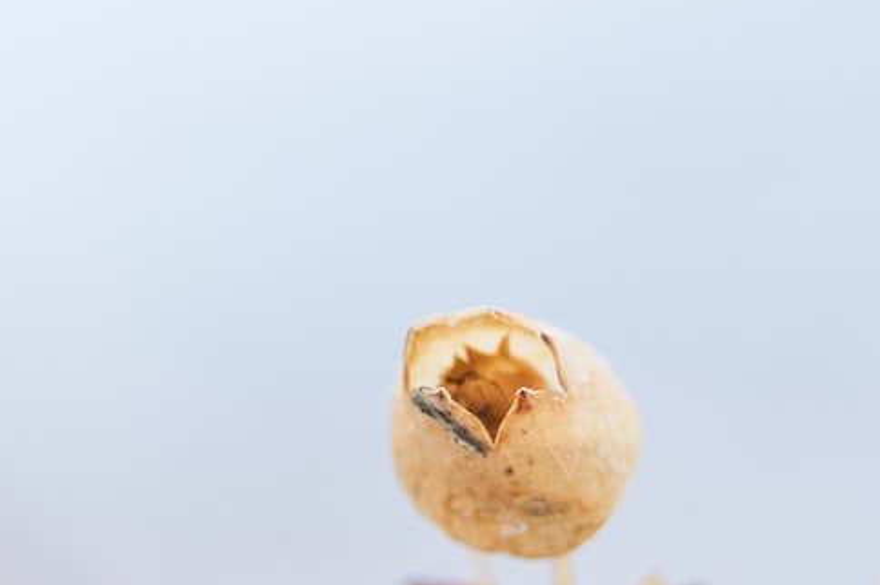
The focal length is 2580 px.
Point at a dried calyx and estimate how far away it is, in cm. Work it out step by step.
Location: (510, 433)
Edge pixels: (408, 337), (604, 520)
Size in the image = √((604 − 408)² + (520 − 337)²) = 268 px
Physical size ≈ 1.1 cm
Depth = focal length × physical size ÷ size in the image = 2580 × 1.1 ÷ 268 = 10.6 cm
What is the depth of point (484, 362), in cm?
10.2
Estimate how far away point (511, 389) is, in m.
0.102
